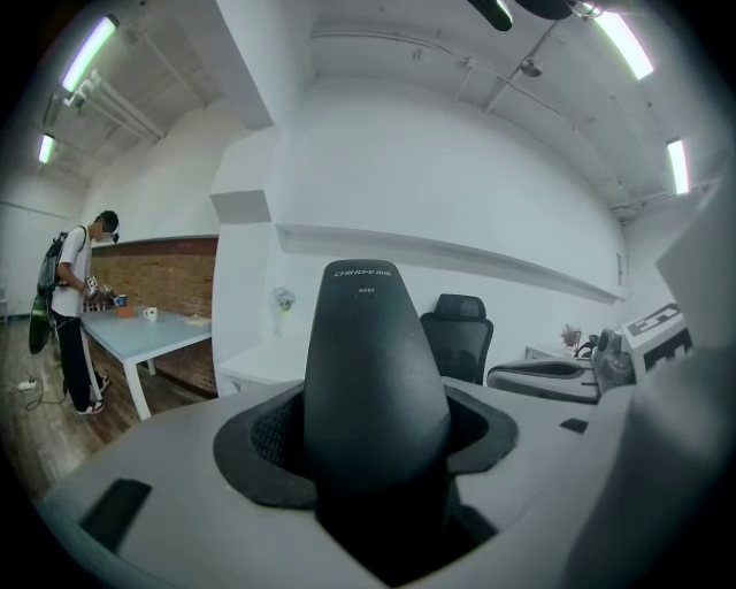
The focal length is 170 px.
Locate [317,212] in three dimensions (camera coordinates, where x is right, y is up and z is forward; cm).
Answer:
(-30.4, 48.5, 95.6)

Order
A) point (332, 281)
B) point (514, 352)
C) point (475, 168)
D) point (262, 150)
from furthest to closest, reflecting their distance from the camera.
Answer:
point (514, 352) > point (475, 168) > point (262, 150) > point (332, 281)

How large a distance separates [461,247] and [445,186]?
0.430m

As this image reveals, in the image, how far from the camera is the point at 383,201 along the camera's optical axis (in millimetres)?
980

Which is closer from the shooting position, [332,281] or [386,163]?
[332,281]

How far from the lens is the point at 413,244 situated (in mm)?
1160

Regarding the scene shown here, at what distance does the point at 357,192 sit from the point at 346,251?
0.379 meters

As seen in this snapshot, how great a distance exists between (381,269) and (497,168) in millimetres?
1715

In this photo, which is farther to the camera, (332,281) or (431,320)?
(431,320)

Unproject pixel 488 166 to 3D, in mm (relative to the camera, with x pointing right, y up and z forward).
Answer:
(944, 1012, 1032)

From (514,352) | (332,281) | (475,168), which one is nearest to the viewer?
(332,281)

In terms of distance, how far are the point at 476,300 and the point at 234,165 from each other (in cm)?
177.7

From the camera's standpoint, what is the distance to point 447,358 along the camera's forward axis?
1040 mm

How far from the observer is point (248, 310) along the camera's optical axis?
2.990 ft

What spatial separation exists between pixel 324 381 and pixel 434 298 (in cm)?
121.1

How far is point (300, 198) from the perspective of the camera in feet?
3.098

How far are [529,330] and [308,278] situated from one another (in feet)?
6.406

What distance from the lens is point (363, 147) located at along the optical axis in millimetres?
960

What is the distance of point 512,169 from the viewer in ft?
3.468

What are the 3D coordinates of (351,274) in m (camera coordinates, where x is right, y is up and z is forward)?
(-0.012, 0.013, 0.113)

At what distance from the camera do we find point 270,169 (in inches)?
30.46

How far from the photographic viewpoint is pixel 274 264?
3.274 feet

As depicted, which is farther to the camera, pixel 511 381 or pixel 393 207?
pixel 393 207
